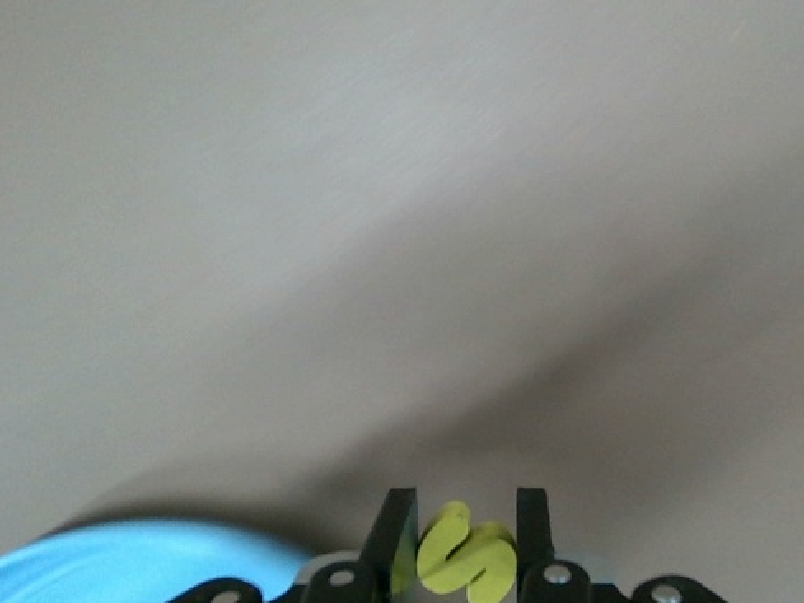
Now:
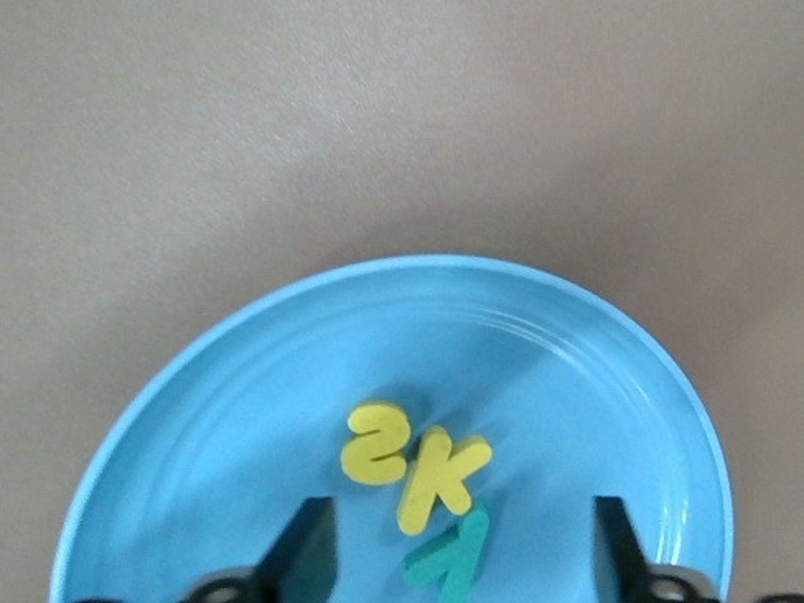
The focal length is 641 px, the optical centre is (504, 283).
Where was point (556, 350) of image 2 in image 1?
hidden
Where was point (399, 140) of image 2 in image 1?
[185, 396]
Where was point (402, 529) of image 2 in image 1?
out of view
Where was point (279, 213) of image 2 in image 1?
[77, 451]
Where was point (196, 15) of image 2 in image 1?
[13, 289]
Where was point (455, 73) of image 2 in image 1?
[239, 339]
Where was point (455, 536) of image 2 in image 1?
out of view
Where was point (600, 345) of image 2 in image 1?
hidden
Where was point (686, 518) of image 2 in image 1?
out of view
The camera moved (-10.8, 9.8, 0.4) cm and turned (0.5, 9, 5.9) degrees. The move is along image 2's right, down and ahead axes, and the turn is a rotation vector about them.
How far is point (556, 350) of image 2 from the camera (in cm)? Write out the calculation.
Same point in image 1: hidden, so can't triangulate
Depth ≈ 20.6 cm
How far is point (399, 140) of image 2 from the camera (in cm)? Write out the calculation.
Same point in image 1: (185, 396)
Lens distortion: small
Corrected for the turn = (185, 396) rotated by (-0.5, -9, -5.9) degrees = (63, 454)
Parallax in x = 63 − 399 = -336 px
Pixels from centre = 63 − 504 = -441 px
Depth = (focal length × move right − pixels from centre × move ahead) ÷ parallax = (641 × (-10.8) − (-441) × 0.4) ÷ (-336) = (-6922.8 − (-176.4)) ÷ (-336) = -6746.4 ÷ (-336) = 20.1 cm
